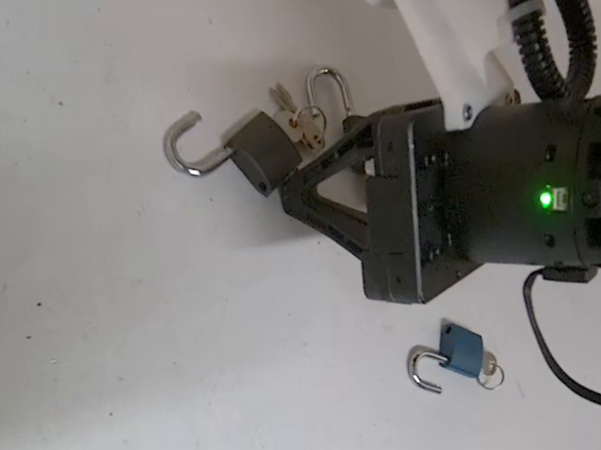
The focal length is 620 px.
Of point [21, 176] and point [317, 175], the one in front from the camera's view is point [21, 176].
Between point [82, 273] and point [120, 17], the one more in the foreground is point [82, 273].
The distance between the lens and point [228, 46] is 34 cm.
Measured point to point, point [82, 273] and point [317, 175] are 12 cm apart.
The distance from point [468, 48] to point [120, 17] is 16 cm.
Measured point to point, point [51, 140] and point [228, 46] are 11 cm apart.
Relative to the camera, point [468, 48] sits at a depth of 24 cm.
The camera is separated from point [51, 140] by 26 cm.
